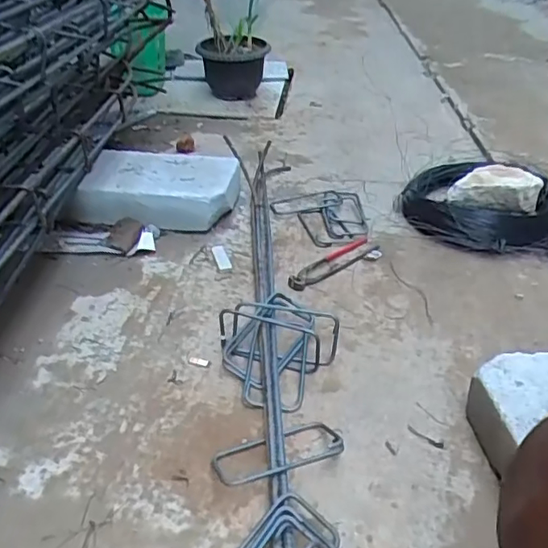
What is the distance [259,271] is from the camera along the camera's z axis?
0.944 m

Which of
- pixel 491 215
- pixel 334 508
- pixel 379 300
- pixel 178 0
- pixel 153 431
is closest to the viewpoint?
pixel 334 508

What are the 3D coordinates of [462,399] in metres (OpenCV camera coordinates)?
(0.243, 0.162, 0.742)

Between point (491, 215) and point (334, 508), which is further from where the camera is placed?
point (491, 215)

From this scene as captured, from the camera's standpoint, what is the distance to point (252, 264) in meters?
0.984

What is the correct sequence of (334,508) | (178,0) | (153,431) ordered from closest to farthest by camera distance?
(334,508) → (153,431) → (178,0)

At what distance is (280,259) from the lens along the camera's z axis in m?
0.997

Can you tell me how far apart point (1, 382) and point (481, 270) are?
0.756m

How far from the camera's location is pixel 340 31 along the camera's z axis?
93.27 inches

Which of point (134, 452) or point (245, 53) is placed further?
point (245, 53)

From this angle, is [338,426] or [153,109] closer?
[338,426]

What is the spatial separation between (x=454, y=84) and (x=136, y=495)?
1635 millimetres

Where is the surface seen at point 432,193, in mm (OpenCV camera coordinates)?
(318, -161, 1152)

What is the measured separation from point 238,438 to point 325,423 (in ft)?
0.353

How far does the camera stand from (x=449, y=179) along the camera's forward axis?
1194 millimetres

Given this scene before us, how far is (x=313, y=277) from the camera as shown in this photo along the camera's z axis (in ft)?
3.114

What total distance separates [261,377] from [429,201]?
0.533 m

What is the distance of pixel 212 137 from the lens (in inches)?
59.16

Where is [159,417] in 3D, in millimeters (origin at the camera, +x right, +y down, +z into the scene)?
(-141, 176, 708)

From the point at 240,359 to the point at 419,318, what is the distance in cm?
28.7

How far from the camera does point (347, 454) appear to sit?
2.189 feet

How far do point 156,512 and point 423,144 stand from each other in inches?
42.88

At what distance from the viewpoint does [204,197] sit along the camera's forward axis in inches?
40.60
